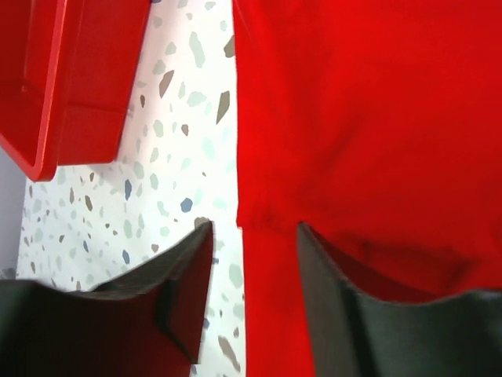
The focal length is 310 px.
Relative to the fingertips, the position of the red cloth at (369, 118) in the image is higher.
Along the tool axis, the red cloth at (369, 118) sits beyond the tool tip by 6.3 centimetres.
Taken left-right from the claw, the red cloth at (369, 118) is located 6.5 centimetres to the right.
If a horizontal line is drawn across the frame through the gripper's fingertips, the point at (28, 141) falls above it.
